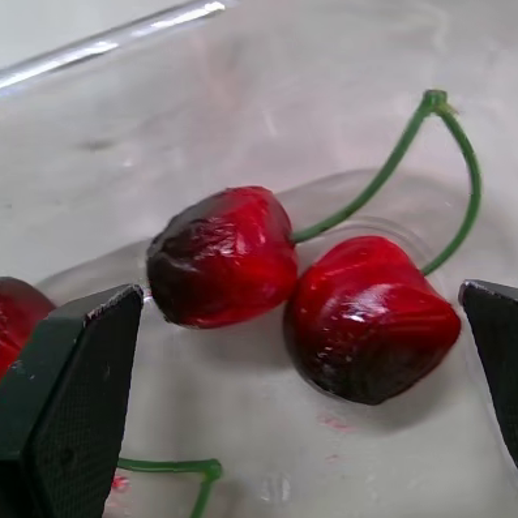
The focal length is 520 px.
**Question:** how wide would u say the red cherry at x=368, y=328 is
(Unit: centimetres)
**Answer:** 3.0

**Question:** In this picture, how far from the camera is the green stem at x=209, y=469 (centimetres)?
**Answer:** 10.2

